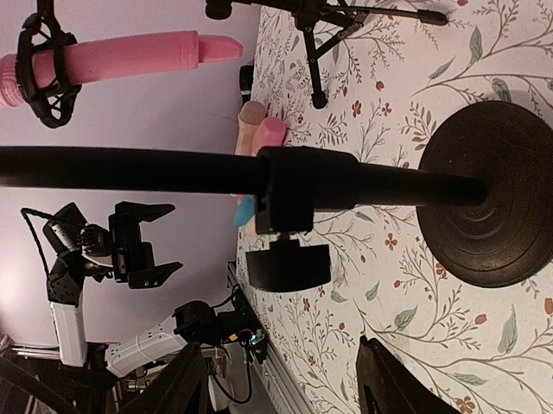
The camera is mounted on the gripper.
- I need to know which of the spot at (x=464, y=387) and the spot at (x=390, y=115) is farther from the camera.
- the spot at (x=390, y=115)
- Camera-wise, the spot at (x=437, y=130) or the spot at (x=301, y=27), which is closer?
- the spot at (x=437, y=130)
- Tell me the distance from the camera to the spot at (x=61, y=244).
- 37.8 centimeters
